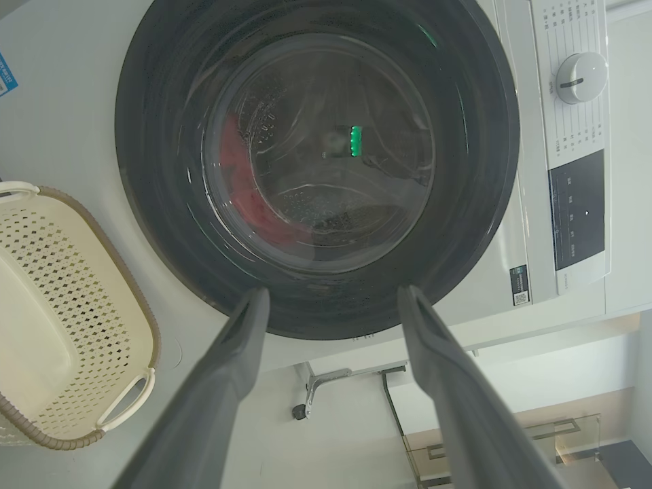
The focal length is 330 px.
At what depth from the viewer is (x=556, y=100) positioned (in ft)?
1.325

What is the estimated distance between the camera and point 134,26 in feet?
1.243

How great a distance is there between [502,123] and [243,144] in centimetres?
32.3

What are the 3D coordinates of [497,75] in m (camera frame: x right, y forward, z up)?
(0.182, 0.351, 0.179)

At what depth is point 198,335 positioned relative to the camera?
1.691 ft

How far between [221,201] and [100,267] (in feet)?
0.642

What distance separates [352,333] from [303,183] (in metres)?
0.227

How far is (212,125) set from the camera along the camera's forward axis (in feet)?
1.462

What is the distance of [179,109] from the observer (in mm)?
414

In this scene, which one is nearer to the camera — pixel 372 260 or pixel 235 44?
pixel 235 44

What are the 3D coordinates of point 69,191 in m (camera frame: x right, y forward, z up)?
(-0.344, 0.442, 0.072)

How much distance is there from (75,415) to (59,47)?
44.3 centimetres

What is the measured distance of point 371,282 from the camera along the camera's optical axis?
1.544 feet

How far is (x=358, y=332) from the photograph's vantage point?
1.553ft

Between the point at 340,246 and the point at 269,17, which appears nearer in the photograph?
the point at 269,17

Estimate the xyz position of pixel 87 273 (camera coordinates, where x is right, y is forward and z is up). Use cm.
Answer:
(-33.5, 46.2, -4.0)

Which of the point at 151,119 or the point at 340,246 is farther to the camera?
the point at 340,246

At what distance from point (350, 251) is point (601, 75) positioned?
368mm

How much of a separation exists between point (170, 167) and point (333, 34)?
257mm

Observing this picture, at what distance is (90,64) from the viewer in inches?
15.46

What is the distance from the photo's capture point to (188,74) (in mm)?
394
